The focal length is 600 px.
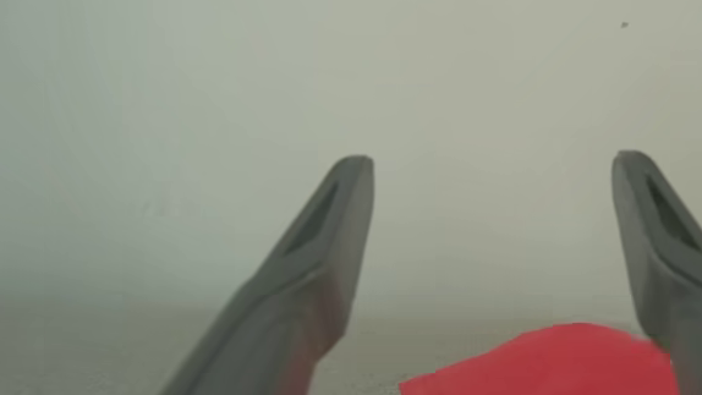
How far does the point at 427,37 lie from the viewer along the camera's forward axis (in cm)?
49.8

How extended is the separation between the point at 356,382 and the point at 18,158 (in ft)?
1.256

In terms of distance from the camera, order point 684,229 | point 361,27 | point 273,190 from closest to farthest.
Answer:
point 684,229 < point 361,27 < point 273,190

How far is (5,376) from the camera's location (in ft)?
1.275

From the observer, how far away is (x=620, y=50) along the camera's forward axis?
1.553 feet

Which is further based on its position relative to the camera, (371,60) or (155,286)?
(155,286)

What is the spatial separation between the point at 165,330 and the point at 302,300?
0.369 metres

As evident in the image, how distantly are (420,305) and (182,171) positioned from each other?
241 millimetres

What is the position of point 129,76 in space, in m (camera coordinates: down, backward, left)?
(-0.102, -0.552, 0.177)

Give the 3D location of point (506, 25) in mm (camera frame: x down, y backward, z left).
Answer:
(-145, -483, -126)

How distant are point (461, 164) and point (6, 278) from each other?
1.408ft

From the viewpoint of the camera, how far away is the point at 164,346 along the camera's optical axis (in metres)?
0.413

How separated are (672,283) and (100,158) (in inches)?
22.57

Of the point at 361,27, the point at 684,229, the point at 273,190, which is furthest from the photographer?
the point at 273,190

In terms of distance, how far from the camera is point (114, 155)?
0.585m

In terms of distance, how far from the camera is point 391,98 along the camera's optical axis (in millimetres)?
525

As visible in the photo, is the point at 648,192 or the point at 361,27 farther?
the point at 361,27

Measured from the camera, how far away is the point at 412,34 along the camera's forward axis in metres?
0.500

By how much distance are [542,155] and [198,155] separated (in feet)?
0.986

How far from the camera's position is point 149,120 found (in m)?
0.567

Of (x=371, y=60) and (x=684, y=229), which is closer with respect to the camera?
(x=684, y=229)

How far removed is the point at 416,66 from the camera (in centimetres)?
51.0

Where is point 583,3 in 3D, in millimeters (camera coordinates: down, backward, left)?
(-162, -463, -188)
